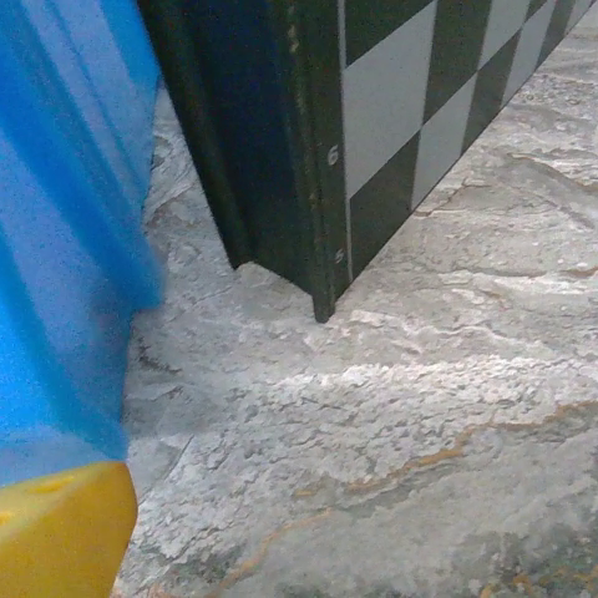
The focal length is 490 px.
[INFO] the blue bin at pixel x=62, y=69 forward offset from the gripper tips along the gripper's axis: 2.4 in
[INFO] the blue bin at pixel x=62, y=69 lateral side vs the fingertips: Left
